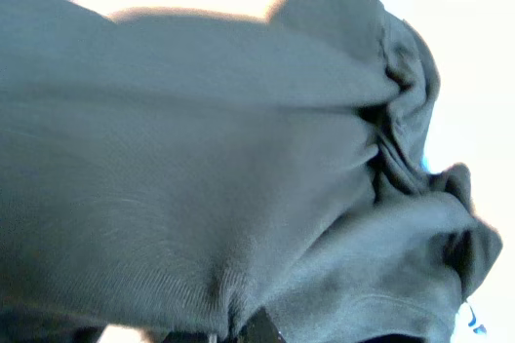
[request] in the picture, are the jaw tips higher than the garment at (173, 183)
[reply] No.
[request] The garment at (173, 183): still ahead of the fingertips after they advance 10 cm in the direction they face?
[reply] no
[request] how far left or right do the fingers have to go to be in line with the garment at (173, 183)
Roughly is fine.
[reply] 3 cm to the left, approximately.
